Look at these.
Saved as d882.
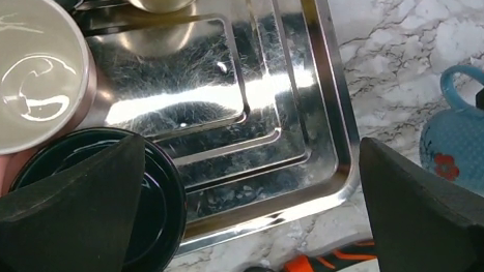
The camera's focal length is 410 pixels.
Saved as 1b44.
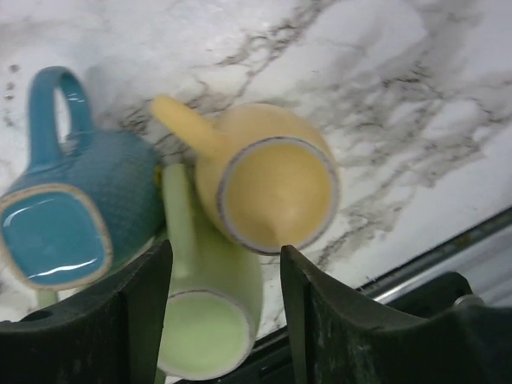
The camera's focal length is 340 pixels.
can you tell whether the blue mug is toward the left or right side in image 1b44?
Left
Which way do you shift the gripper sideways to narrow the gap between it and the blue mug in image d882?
Right
